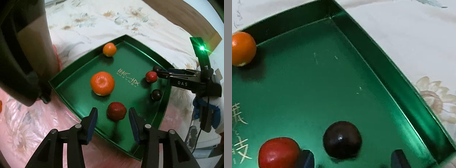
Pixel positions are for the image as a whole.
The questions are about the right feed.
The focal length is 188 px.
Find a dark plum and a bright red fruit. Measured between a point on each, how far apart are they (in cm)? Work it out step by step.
Dark plum: at (341, 140), depth ≈ 12.9 cm
Bright red fruit: at (279, 156), depth ≈ 11.5 cm
Difference across the image ≈ 4.3 cm
Depth difference = 12.9 − 11.5 = 1.4 cm
Straight-line distance = √(difference across the image² + depth difference²) = √(4.3² + 1.4²) = 4.5 cm
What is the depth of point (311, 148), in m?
0.148
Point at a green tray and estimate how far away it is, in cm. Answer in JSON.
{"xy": [388, 71], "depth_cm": 16.2}
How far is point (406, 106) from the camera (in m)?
0.157
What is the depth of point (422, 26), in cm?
21.1
